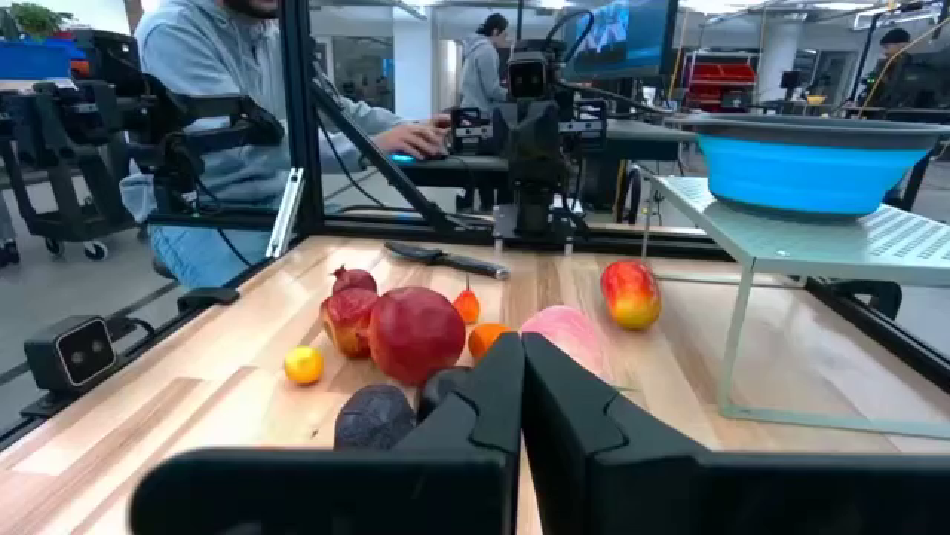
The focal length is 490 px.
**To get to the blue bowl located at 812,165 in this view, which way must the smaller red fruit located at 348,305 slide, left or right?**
right

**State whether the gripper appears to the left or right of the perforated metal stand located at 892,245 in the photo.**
left

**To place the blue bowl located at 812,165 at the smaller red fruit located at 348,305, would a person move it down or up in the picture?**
down

